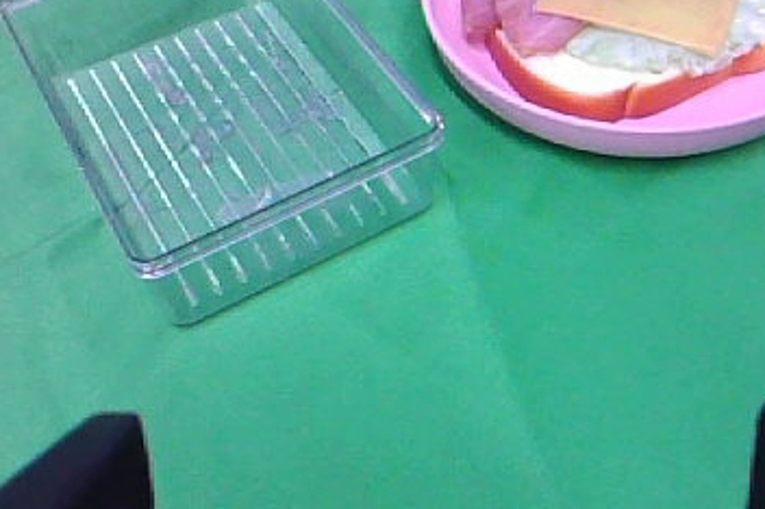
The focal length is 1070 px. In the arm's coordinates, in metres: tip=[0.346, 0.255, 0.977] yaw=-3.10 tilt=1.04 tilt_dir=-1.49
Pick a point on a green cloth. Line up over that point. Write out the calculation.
Green cloth: at (453, 460)
Spot straight below the gripper: below the image
Offset right in the image ≈ -0.005 m
Offset up in the image ≈ 0.117 m
Image right, in the arm's axes = (cos(yaw), sin(yaw)) = (cos(-3.10), sin(-3.10)) = (-0.999, -0.042)
Image up, in the arm's axes = (-sin(yaw), cos(yaw)) = (0.042, -0.999)
Move = offset right × image right + offset up × image up = -0.005 × (-0.999, -0.042) + 0.117 × (0.042, -0.999) = (0.010, -0.117) m
New position = tip + move = (0.346, 0.255) + (0.010, -0.117) = (0.356, 0.138) m
Distance to move = √(0.010² + (-0.117)²) = 0.117 m
Lined up before moving (within 0.02 m)? 0.117 ≥ 0.02, so no
